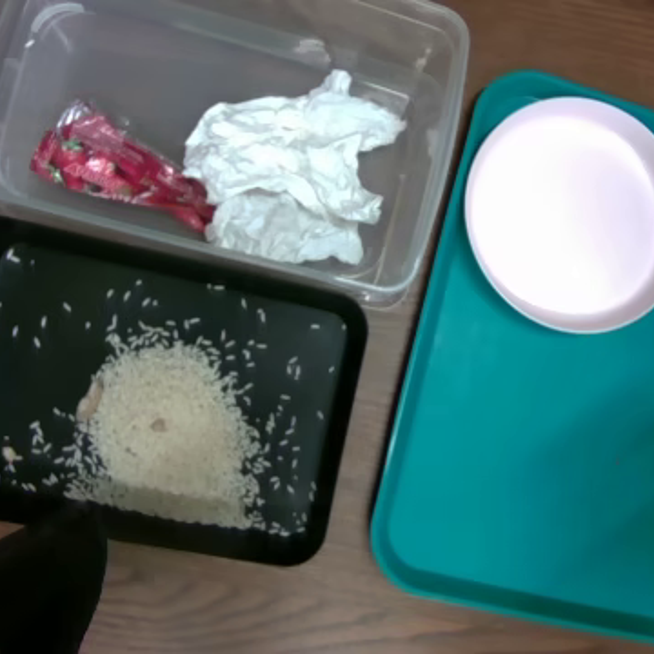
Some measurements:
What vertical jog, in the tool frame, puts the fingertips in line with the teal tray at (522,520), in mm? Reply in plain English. For the arm to point straight at the teal tray at (522,520), its up/down shift in the end effector's frame is 263 mm down.
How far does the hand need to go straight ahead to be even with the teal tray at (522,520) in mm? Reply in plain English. 276 mm from the fingertips.
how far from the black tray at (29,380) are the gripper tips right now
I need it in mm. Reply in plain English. Looks like 396 mm.
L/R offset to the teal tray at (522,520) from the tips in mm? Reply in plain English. Close to 104 mm to the right.
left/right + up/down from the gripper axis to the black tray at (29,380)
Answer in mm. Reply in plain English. It's 248 mm to the left and 138 mm down.
